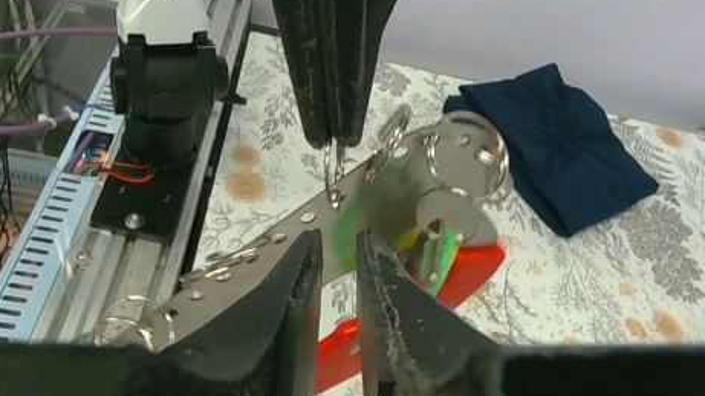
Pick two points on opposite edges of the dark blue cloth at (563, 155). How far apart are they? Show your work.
Actual size ≈ 20.9 cm
Edges: (498, 81), (615, 214)
Size in the image = √((615 - 498)² + (214 - 81)²) = 177 px
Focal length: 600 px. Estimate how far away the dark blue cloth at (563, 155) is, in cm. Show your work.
Distance from the camera = focal length × actual size / size in the image = 600 × 20.9 / 177 = 70.8 cm
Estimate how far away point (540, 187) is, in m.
0.64
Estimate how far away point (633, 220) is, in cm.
67.7
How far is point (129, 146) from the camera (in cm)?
54.2
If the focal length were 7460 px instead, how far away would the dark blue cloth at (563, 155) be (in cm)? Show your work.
Distance from the camera = focal length × actual size / size in the image = 7460 × 20.9 / 177 = 880.9 cm
